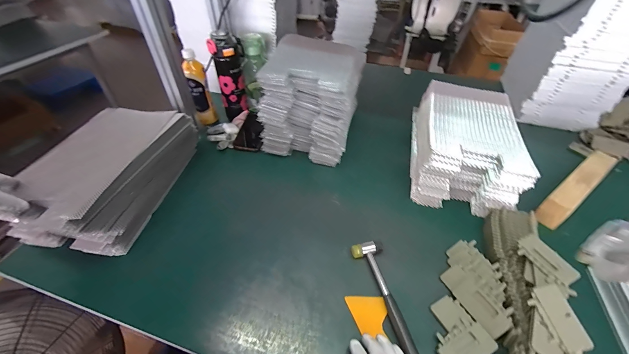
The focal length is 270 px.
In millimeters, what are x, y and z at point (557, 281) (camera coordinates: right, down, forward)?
(388, 167, 427)

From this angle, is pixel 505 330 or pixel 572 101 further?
pixel 572 101

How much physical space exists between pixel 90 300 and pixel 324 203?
45.2 centimetres

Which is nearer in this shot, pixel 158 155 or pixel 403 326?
pixel 403 326

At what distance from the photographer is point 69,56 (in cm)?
131.3

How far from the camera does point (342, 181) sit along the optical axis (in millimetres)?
693

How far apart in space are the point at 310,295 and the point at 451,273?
0.262 metres

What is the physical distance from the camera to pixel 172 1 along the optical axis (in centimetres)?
83.9

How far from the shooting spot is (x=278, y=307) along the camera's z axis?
467 millimetres

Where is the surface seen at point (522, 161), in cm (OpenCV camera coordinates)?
(40.8, -3.0, 52.5)

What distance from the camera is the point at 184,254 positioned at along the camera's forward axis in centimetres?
51.8

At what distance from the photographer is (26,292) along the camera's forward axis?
0.623 meters

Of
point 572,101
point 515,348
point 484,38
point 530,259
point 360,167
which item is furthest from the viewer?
point 484,38

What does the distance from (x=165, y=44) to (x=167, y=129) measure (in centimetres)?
25.8

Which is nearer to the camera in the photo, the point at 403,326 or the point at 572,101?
the point at 403,326

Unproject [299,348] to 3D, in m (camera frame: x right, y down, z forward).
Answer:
(-0.024, 0.271, 0.423)

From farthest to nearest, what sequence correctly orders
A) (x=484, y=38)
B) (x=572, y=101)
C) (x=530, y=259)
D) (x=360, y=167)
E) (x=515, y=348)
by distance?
1. (x=484, y=38)
2. (x=572, y=101)
3. (x=360, y=167)
4. (x=530, y=259)
5. (x=515, y=348)

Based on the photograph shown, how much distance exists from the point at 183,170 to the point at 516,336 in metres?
0.757

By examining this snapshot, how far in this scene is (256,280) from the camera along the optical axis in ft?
1.631

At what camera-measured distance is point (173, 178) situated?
2.162 feet

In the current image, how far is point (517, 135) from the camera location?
611mm

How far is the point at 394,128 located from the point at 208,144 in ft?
1.942

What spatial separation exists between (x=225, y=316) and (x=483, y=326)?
42.6 cm
